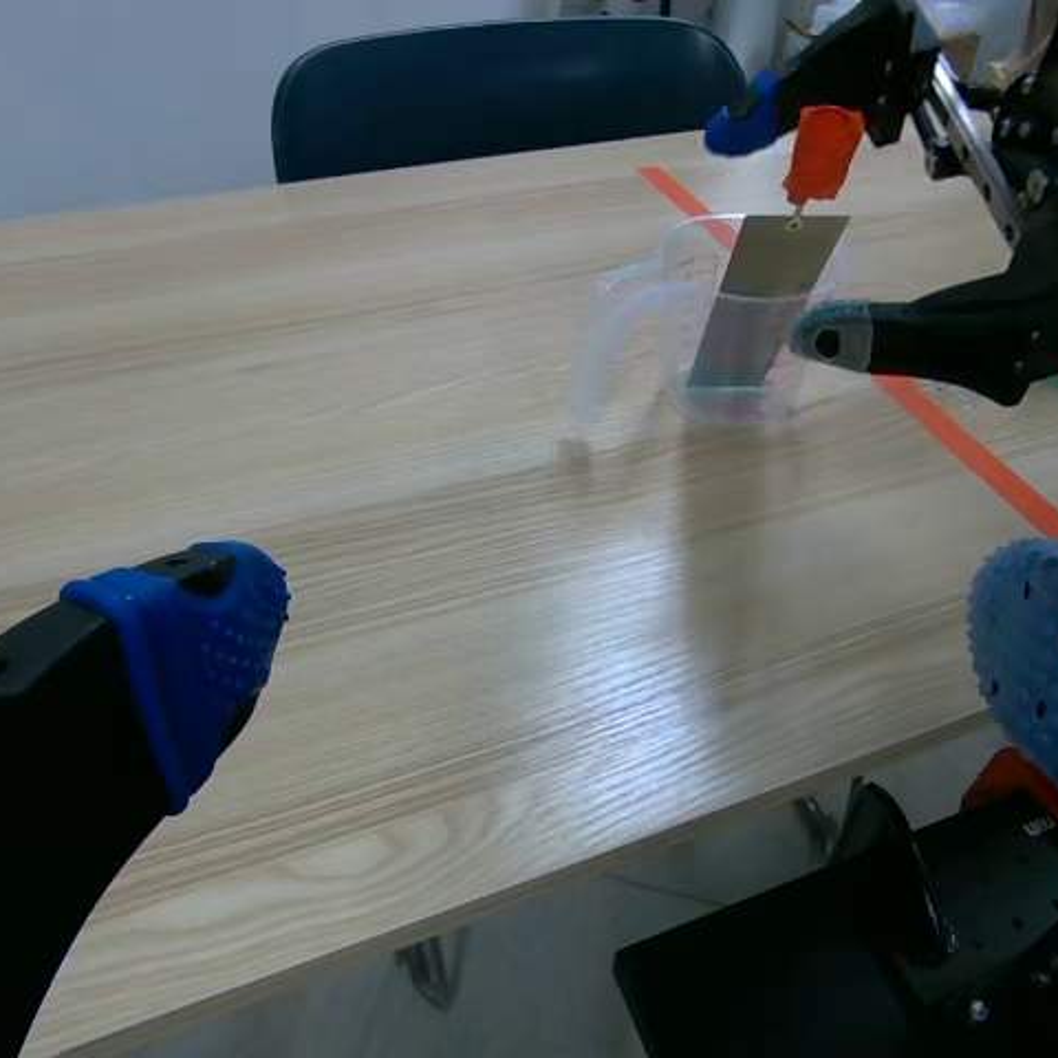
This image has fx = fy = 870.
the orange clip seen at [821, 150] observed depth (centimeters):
31.2
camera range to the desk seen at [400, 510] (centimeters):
41.7
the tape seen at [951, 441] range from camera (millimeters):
463
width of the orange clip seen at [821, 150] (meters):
0.022
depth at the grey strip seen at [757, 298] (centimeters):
39.6
